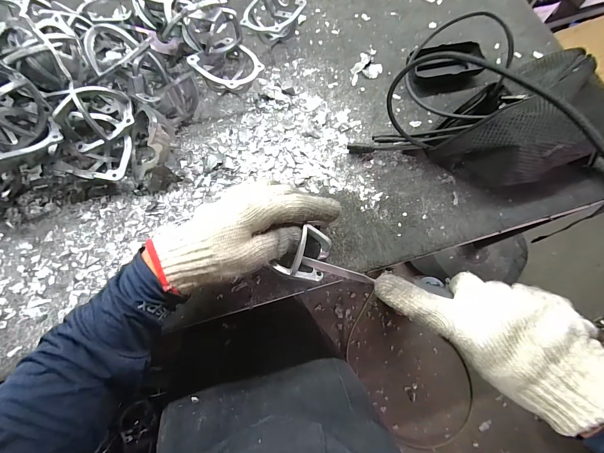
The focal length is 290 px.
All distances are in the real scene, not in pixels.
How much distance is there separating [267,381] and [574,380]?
35.9 cm

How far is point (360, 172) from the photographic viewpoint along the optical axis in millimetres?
387

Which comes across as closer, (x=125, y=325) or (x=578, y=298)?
(x=125, y=325)

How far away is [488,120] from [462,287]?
189 millimetres

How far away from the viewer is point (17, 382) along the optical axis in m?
0.211

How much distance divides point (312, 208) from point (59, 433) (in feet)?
0.886

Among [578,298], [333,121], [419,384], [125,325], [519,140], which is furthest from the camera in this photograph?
[578,298]

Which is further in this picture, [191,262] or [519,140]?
[519,140]

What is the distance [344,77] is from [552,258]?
136.2cm

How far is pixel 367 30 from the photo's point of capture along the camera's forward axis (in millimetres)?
473

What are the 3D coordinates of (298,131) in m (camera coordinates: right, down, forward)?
(-0.005, -0.133, 0.403)

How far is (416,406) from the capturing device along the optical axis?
99.0 centimetres

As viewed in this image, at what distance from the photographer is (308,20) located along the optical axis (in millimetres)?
476

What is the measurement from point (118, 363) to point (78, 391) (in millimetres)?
31

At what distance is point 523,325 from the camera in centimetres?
24.2

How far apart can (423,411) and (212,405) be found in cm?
87.3

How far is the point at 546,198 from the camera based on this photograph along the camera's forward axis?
1.259ft

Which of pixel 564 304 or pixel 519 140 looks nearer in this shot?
pixel 564 304

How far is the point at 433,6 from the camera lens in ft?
1.626

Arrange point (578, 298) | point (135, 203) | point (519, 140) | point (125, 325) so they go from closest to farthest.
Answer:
1. point (125, 325)
2. point (519, 140)
3. point (135, 203)
4. point (578, 298)

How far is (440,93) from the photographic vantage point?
17.12 inches

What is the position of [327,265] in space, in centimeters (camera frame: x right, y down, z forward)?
(2.8, 4.2, 31.2)

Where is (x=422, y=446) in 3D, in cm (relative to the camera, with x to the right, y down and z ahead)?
(39.5, 71.8, 95.3)
